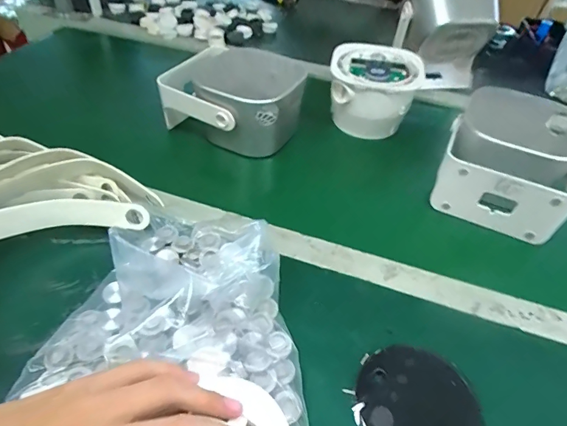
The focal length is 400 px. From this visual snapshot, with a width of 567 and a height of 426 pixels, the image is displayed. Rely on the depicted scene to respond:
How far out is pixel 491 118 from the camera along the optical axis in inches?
22.50

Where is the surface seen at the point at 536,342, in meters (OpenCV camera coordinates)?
(0.246, 0.126, 0.391)

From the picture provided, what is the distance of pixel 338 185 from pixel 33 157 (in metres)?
0.46

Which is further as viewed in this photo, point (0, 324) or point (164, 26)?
point (164, 26)

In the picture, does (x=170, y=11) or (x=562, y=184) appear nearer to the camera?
(x=562, y=184)

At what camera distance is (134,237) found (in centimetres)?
44.4

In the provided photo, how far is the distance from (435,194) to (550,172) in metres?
0.14

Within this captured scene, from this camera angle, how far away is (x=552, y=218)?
0.47 metres

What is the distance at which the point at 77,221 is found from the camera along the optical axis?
0.45 m

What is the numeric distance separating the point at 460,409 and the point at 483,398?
2.5 cm

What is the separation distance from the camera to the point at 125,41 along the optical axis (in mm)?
903

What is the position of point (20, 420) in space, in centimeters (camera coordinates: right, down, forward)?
(-13.3, 10.5, 20.4)

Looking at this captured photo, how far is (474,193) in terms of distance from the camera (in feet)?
1.60

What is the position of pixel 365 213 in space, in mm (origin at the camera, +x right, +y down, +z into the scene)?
(152, 1, 750)

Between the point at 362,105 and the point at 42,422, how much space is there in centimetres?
52.9

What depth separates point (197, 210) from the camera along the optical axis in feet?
1.61

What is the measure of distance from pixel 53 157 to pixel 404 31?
0.59m

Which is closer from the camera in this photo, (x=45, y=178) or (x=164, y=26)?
(x=45, y=178)

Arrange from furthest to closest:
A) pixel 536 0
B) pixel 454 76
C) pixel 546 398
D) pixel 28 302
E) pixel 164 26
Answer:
1. pixel 536 0
2. pixel 164 26
3. pixel 454 76
4. pixel 28 302
5. pixel 546 398

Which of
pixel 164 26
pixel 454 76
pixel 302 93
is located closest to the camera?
pixel 302 93

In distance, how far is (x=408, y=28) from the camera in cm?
69.9

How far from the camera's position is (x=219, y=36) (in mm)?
835

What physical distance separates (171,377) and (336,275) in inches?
9.51
